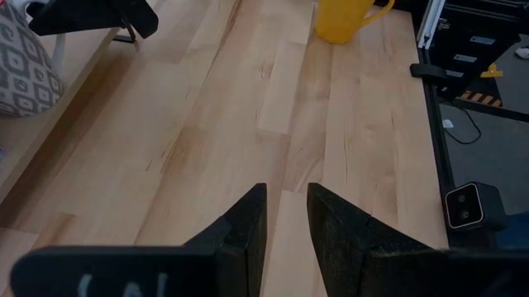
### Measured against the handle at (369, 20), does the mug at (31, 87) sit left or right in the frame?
left

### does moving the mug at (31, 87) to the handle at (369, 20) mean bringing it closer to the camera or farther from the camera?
farther

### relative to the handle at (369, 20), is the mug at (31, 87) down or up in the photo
down

